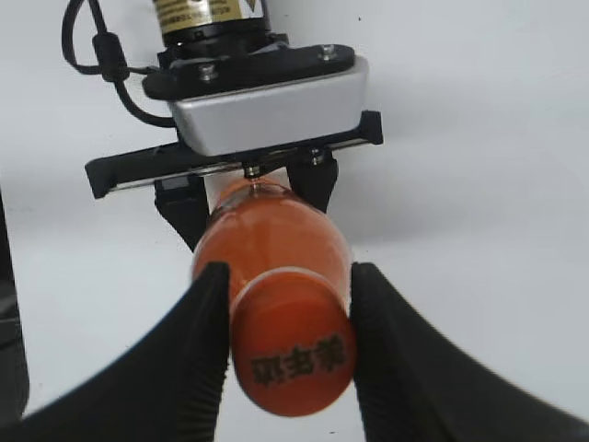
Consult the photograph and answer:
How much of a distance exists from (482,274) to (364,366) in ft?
0.989

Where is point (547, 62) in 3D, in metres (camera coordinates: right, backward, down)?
(0.197, -0.358, -0.112)

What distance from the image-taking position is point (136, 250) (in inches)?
13.08

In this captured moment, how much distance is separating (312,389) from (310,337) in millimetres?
12

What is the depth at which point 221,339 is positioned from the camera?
0.341 feet

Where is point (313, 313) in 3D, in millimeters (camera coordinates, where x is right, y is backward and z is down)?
(4, -104, 25)

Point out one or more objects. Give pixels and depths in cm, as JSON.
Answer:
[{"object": "orange cap", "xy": [294, 354], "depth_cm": 10.3}]

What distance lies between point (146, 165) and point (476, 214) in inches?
10.12

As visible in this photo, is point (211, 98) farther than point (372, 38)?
No

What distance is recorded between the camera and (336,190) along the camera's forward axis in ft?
1.140

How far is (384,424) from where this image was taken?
86mm

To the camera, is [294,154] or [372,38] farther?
[372,38]

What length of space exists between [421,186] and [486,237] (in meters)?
0.070

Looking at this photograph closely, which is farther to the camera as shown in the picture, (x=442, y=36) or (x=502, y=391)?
(x=442, y=36)

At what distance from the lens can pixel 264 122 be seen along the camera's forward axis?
169 millimetres

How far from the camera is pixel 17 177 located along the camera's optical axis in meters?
0.315

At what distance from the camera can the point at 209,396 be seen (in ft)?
0.309

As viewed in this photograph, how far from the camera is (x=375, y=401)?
0.308 feet
